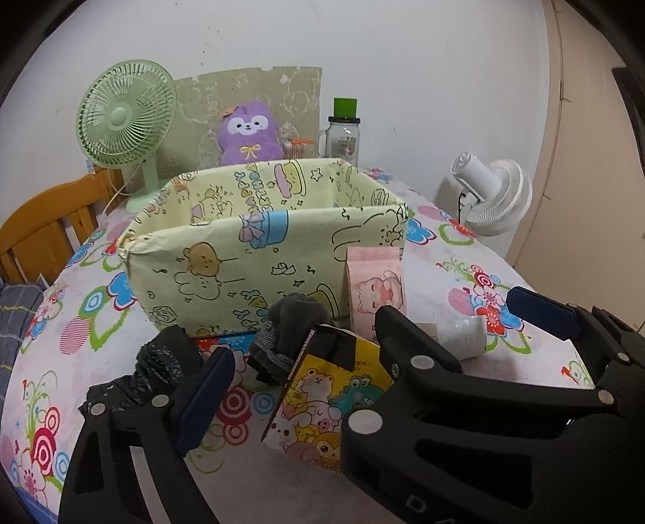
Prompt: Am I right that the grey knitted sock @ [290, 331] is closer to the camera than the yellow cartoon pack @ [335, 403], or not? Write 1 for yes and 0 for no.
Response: 0

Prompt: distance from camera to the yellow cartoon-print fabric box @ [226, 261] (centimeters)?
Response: ~14.0 cm

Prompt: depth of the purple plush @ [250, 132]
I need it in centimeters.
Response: ~44.9 cm

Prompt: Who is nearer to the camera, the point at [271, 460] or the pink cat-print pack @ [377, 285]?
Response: The point at [271, 460]

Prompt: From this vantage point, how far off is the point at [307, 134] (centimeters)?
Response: ~57.9 cm

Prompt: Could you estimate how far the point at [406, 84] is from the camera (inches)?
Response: ~20.9 in

